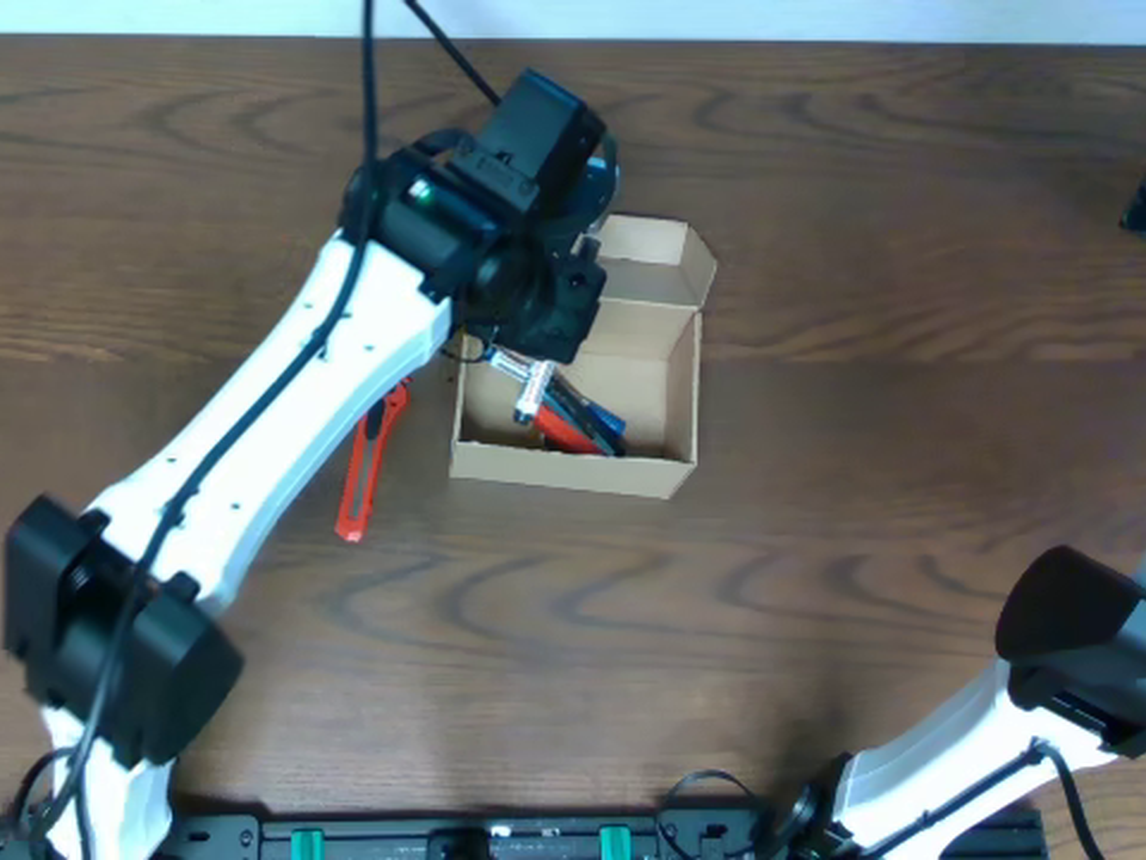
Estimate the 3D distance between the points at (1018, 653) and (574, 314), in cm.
29.7
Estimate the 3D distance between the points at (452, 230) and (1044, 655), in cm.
32.7
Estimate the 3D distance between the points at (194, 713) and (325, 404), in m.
0.154
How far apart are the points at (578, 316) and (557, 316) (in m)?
0.014
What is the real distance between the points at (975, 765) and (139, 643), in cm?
44.2
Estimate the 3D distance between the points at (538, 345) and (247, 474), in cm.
26.4
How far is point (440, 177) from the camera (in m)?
0.510
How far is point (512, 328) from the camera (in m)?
0.656
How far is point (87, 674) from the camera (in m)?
0.484
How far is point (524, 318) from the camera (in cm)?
64.7
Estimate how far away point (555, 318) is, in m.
0.664
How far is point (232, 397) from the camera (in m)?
0.469
